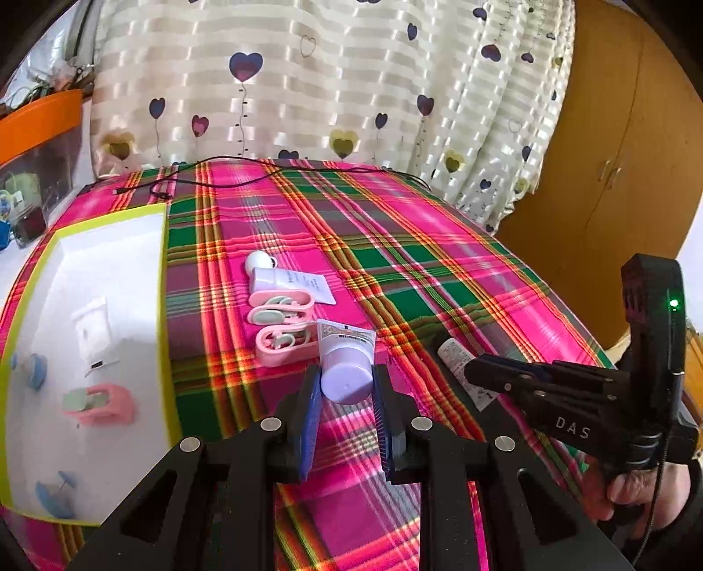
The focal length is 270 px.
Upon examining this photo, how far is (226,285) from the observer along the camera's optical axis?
211 millimetres

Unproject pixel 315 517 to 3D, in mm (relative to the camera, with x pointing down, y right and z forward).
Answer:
(111, -18, 107)

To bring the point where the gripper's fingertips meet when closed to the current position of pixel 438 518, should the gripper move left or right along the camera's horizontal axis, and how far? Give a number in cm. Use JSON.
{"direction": "right", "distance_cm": 2.0}

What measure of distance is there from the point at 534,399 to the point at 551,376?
0.213 ft

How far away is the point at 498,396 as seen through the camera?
190 mm

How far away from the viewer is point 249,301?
193 mm

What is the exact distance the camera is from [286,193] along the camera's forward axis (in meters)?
0.378

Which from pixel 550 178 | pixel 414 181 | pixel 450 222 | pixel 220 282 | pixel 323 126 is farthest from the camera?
pixel 550 178

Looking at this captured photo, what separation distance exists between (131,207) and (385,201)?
408 millimetres

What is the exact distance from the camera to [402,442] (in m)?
0.073

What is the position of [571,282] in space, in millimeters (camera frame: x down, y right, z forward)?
(-81, 896, 826)

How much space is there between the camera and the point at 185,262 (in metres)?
0.218

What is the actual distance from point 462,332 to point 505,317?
0.271ft

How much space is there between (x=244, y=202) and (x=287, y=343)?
24.1 cm

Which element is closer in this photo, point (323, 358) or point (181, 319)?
point (323, 358)

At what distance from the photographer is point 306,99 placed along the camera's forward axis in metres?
0.448

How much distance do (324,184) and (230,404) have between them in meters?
0.400

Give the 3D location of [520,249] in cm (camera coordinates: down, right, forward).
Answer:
(-22.6, 73.1, 97.8)

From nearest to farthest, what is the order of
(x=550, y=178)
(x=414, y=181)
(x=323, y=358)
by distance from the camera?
(x=323, y=358)
(x=414, y=181)
(x=550, y=178)

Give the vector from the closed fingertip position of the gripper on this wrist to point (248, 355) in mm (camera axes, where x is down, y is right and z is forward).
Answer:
(1, -68, 39)

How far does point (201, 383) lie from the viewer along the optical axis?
0.146 meters

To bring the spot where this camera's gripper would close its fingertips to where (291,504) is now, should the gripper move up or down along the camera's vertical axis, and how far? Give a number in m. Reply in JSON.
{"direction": "down", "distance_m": 0.070}

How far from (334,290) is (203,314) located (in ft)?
0.369

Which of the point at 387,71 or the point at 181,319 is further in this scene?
the point at 387,71

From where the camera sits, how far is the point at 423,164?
711 mm

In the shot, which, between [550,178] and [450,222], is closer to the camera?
[450,222]

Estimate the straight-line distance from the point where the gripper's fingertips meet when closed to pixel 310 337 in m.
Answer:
0.058
